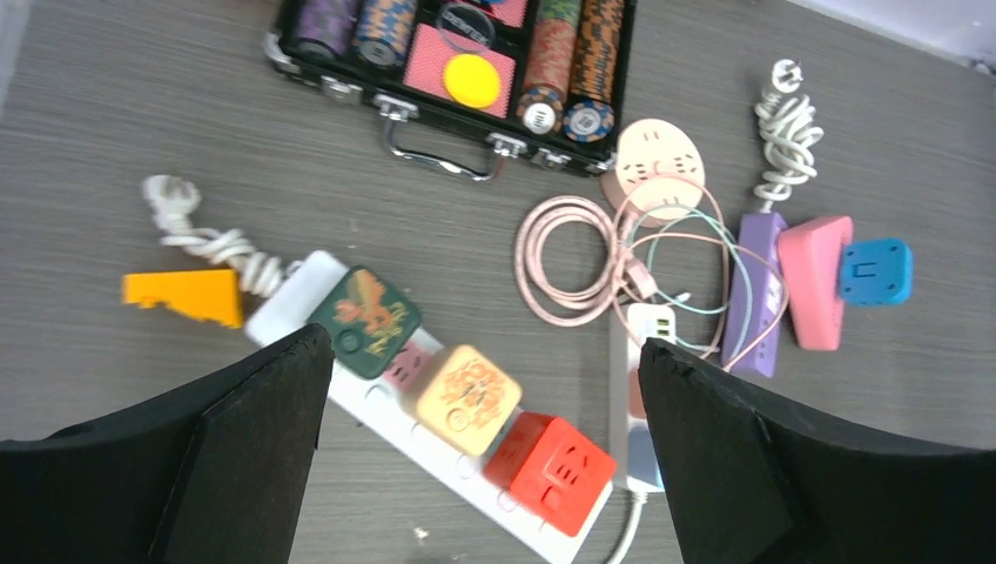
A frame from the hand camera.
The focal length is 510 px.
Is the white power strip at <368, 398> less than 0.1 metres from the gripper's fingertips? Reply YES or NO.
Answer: NO.
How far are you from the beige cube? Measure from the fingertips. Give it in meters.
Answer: 0.184 metres.
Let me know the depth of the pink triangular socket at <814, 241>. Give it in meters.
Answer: 0.475 metres.
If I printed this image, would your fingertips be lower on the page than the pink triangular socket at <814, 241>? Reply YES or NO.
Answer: YES.
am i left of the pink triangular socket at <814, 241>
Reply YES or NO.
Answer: YES.
